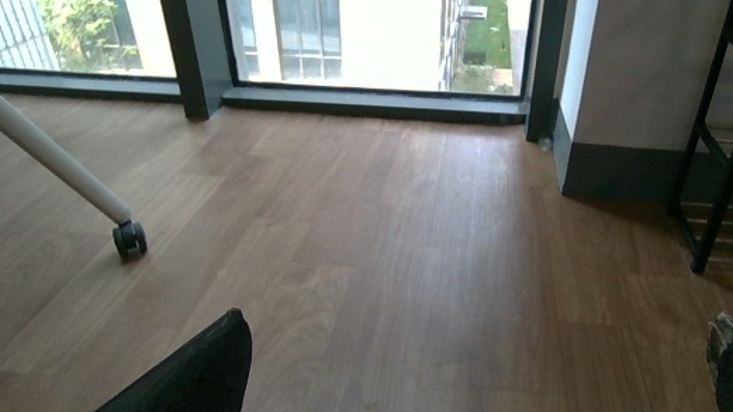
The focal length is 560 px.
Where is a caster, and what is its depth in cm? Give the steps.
Position in the image: (131, 242)
Endpoints: (124, 224), (137, 258)
Span in pixels = √((137 − 124)² + (258 − 224)²) = 36 px
Physical span ≈ 5.9 cm
Depth = focal length × physical span ÷ span in pixels = 560 × 5.9 ÷ 36 = 91.8 cm
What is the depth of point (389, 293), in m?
0.84
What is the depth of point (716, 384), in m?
0.10
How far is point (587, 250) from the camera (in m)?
0.93
